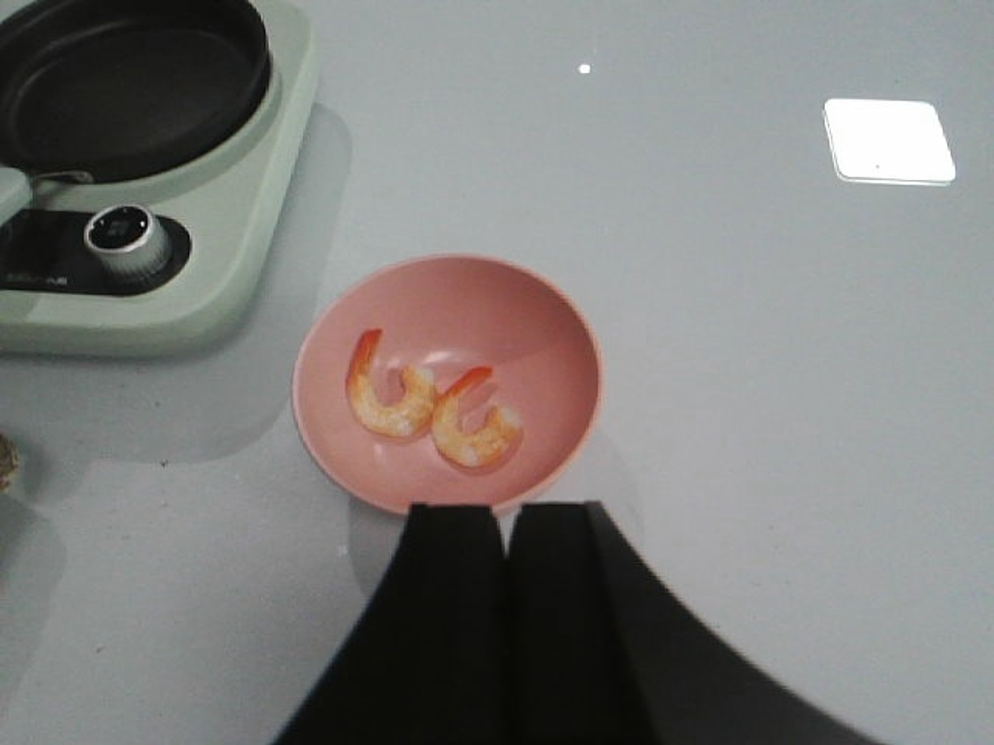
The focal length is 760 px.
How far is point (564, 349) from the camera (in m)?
0.36
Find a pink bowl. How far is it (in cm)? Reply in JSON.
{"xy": [451, 314], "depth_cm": 38.1}
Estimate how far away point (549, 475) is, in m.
0.32
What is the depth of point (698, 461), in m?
0.37
